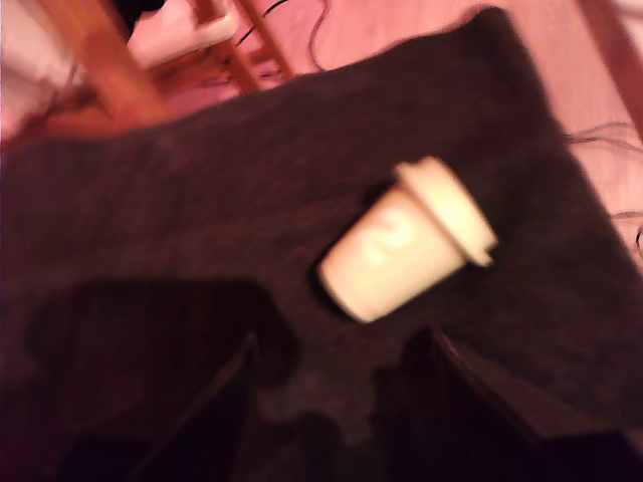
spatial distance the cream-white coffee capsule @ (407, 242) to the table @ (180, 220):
87mm
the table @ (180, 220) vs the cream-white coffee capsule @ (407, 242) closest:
the cream-white coffee capsule
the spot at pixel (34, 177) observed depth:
184mm
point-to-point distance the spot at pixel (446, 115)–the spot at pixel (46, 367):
161mm
